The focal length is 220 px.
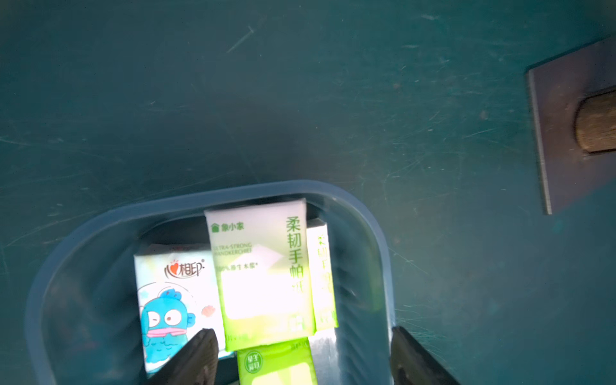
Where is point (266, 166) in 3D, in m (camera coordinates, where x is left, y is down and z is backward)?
(0.028, -0.029, -0.163)

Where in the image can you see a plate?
[567,133]

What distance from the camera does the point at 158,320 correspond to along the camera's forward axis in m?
0.132

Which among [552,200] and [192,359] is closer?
[192,359]

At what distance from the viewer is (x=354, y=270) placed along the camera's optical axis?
14.9 centimetres

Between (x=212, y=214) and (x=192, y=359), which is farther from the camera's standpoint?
(x=212, y=214)

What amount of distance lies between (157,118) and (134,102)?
0.015m

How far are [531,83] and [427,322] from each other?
0.793 feet

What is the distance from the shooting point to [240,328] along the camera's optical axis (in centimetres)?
11.5

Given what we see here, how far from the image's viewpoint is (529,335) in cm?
25.2

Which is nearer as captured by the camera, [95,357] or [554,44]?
[95,357]

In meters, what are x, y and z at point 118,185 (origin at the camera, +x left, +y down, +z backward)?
(0.122, -0.014, -0.142)

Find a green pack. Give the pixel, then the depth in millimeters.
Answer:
[260, 273], 114 millimeters

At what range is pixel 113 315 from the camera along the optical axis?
0.417ft

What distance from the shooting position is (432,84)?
0.187 meters

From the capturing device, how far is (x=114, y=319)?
128 mm

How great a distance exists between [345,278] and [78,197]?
18.6cm

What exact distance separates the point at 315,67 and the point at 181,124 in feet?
0.343

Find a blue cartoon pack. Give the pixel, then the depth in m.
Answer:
(170, 300), 0.133 m

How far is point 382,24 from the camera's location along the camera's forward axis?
17.1 cm
